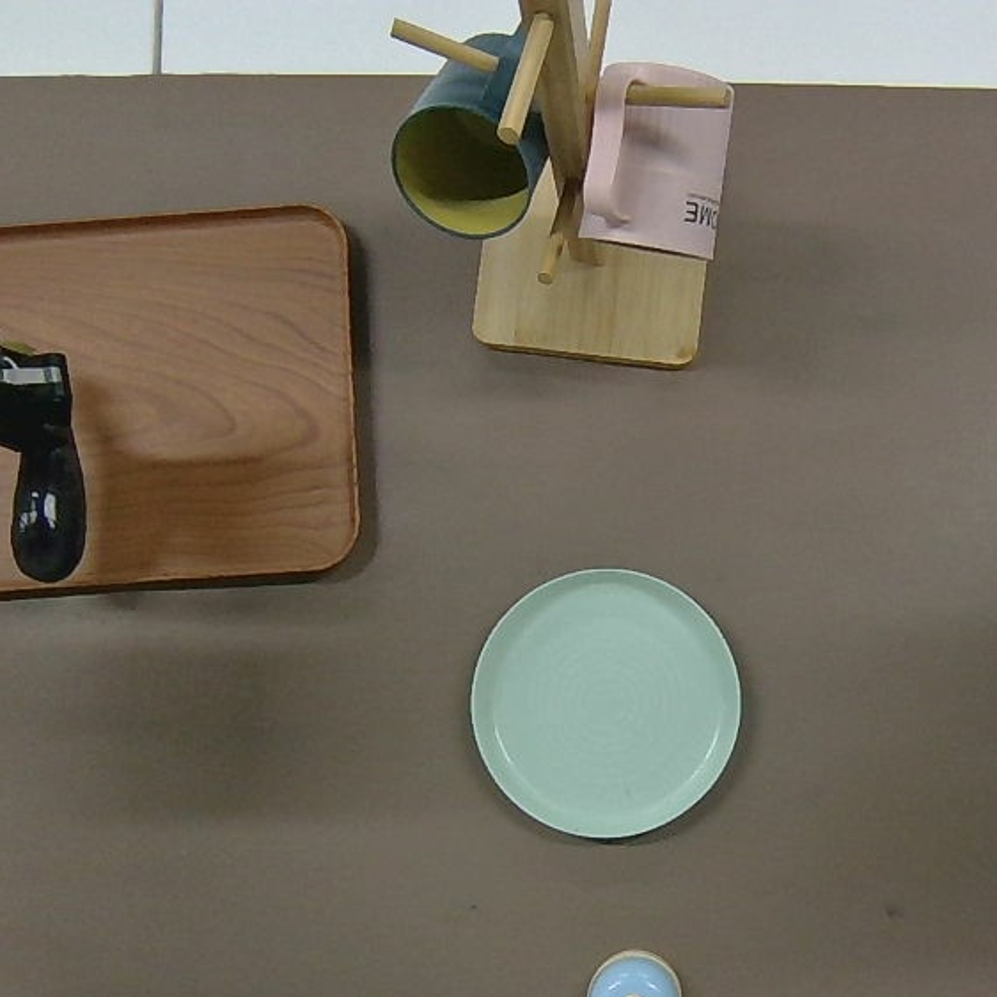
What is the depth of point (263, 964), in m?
0.837
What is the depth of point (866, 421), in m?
0.871
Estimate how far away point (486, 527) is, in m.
0.862
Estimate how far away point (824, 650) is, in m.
0.851
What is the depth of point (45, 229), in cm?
87.6
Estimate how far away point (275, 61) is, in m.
0.886
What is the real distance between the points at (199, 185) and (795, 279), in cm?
44.0
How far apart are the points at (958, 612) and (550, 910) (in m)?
0.354
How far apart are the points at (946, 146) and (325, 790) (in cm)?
64.4
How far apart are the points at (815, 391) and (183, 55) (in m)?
0.525
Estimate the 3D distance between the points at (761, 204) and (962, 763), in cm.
42.9
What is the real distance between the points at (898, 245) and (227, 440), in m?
0.502
